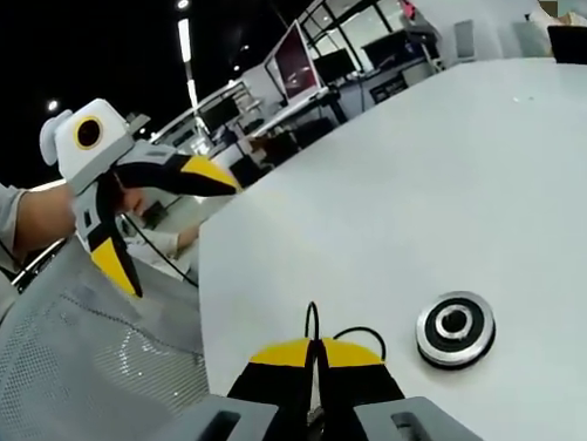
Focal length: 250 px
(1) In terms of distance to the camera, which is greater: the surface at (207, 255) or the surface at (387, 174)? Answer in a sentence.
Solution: When the surface at (207, 255) and the surface at (387, 174) are compared by camera distance, the farther is the surface at (207, 255).
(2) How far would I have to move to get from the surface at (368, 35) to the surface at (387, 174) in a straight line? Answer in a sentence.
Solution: Measured point to point, the surface at (368, 35) and the surface at (387, 174) are 3660 millimetres apart.
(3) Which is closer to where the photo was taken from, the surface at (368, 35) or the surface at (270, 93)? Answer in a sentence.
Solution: Between the surface at (368, 35) and the surface at (270, 93), the one more in the foreground is the surface at (368, 35).
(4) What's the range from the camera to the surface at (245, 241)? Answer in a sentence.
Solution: The surface at (245, 241) sits 361 millimetres from the camera.
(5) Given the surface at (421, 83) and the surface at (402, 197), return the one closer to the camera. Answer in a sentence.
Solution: For the surface at (421, 83) versus the surface at (402, 197), closer to the camera is the surface at (402, 197).
